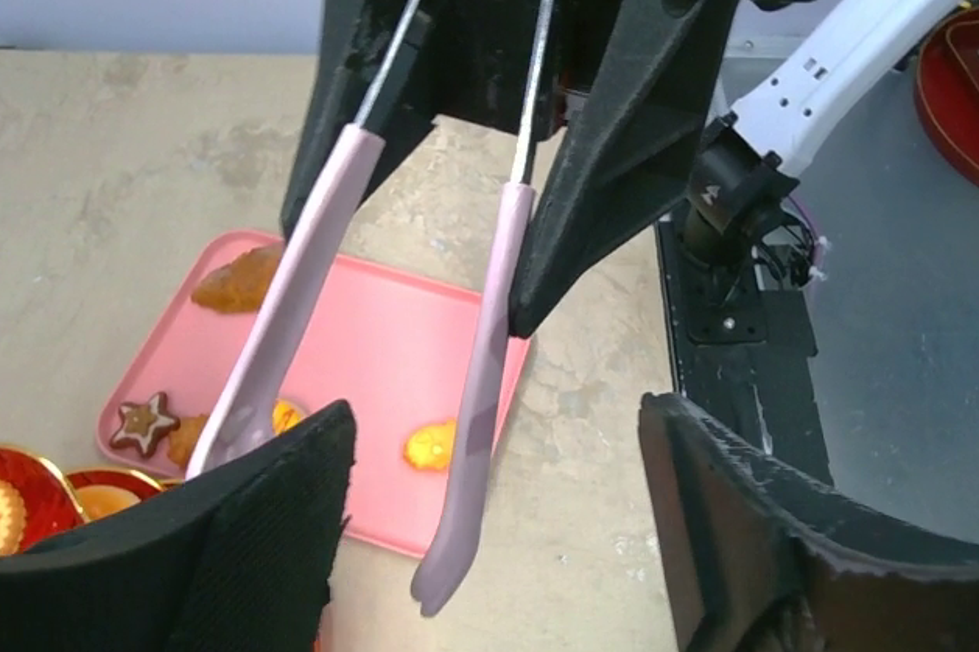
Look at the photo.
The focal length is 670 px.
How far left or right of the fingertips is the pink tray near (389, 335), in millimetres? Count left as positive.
124
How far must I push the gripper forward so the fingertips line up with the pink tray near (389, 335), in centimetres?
28.3
